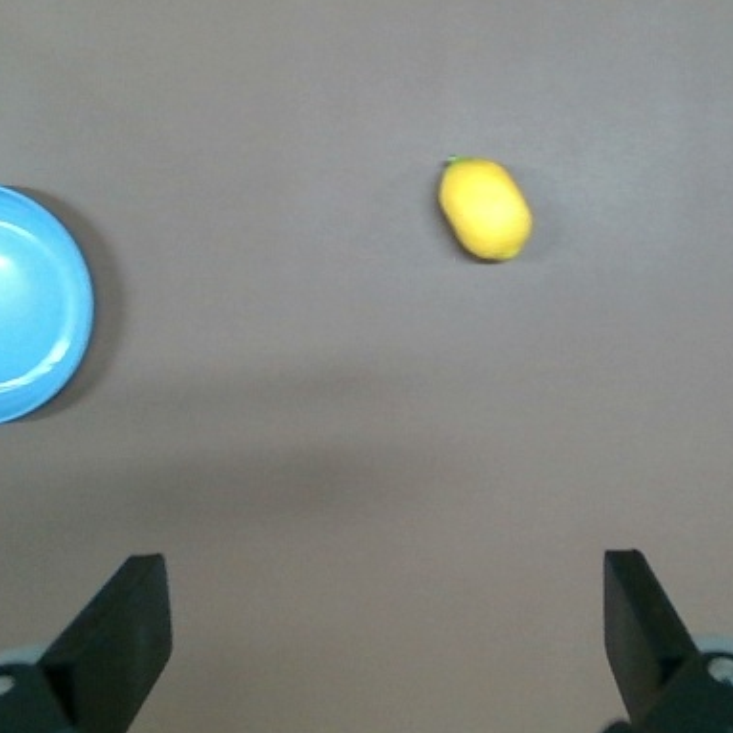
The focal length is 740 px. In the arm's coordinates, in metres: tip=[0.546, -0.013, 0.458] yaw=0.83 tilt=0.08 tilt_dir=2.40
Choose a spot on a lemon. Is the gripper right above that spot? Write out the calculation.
Lemon: at (485, 207)
Where the gripper would land: (419, 345)
Gap right in the picture ~ 0.052 m
Gap up in the picture ~ 0.111 m
Picture right, in the arm's axes = (cos(yaw), sin(yaw)) = (cos(0.83), sin(0.83)) = (0.675, 0.738)
Picture up, in the arm's axes = (-sin(yaw), cos(yaw)) = (-0.738, 0.675)
Move = gap right * picture right + gap up * picture up = 0.052 * (0.675, 0.738) + 0.111 * (-0.738, 0.675) = (-0.047, 0.113) m
New position = tip + move = (0.546, -0.013) + (-0.047, 0.113) = (0.499, 0.100) m
Distance to move = sqrt((-0.047)**2 + 0.113**2) = 0.122 m
Lined up (within 0.02 m)? 0.122 >= 0.02, so no
